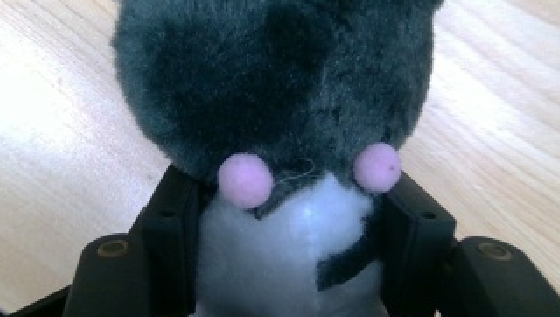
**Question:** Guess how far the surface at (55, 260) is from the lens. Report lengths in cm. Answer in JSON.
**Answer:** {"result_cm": 16.5}

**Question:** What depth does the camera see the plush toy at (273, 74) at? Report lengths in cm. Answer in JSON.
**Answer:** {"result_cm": 7.3}

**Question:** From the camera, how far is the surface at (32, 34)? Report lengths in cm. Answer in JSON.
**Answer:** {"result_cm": 15.2}

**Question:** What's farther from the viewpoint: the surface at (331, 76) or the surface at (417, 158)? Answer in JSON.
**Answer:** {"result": "surface at (417, 158)"}

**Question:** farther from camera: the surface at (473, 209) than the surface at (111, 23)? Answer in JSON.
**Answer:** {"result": true}

